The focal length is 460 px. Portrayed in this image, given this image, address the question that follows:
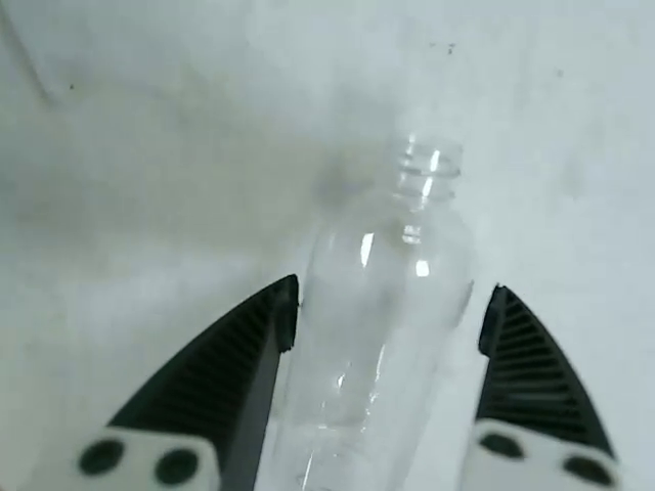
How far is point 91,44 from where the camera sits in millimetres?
112

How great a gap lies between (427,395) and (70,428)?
0.389 feet

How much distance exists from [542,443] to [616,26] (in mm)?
109

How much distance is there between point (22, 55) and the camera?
0.112m

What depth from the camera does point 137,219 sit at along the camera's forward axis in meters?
0.128

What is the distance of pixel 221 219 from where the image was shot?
0.427ft

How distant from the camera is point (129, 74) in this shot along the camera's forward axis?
11.5 cm

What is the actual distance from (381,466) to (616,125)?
13.6 centimetres

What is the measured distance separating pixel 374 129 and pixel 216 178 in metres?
0.045

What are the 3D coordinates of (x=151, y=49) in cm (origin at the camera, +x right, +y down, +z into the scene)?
(-4.5, -4.8, 11.4)

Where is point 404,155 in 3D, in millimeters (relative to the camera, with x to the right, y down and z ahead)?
(19, -25, 128)

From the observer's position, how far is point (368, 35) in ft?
0.383

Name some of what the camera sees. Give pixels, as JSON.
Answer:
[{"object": "clear open-necked bottle", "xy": [384, 297]}]

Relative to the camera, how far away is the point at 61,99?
0.381ft

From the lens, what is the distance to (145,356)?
5.67 inches
